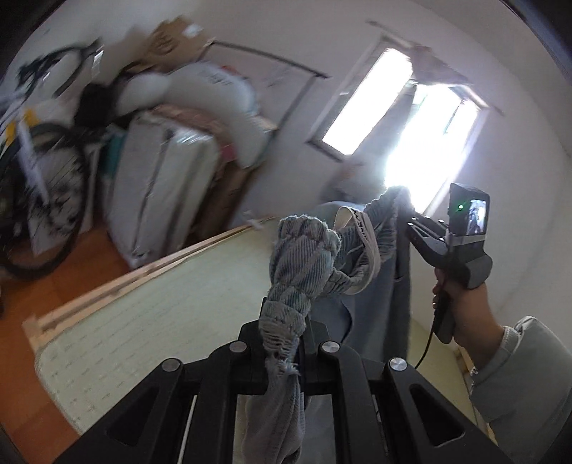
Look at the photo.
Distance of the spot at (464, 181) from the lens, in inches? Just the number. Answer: 42.2
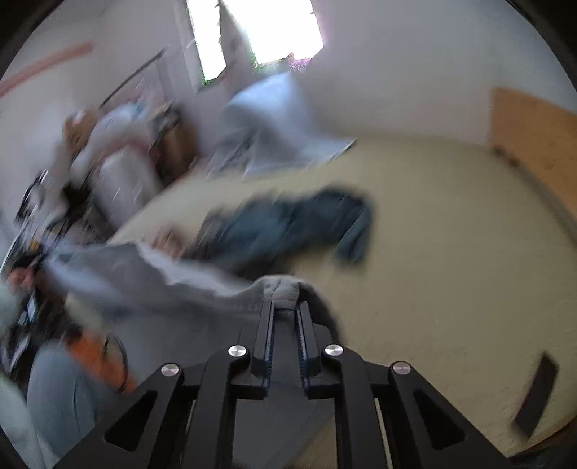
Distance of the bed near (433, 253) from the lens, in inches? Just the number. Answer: 16.2
